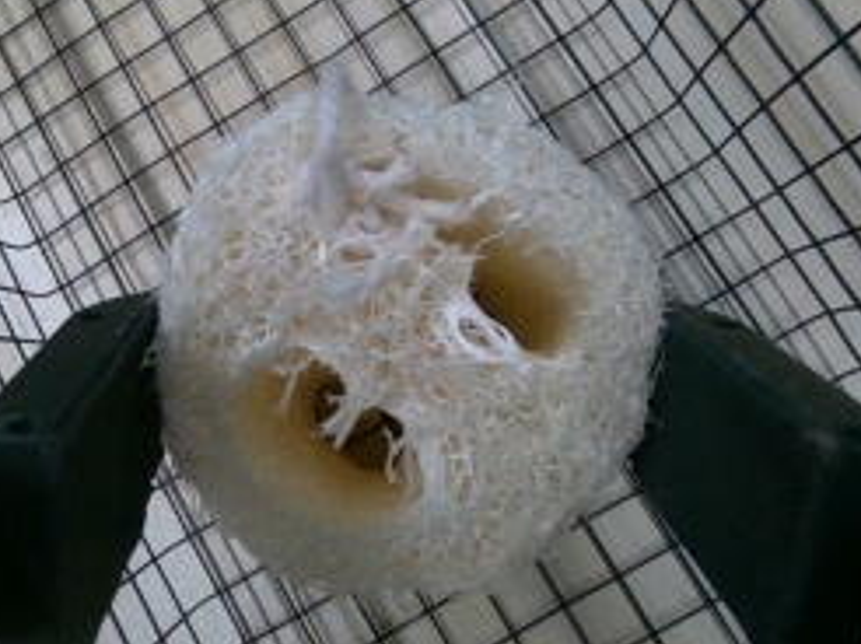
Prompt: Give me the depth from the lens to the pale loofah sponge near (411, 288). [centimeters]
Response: 7.6

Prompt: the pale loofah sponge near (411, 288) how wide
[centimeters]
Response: 5.3

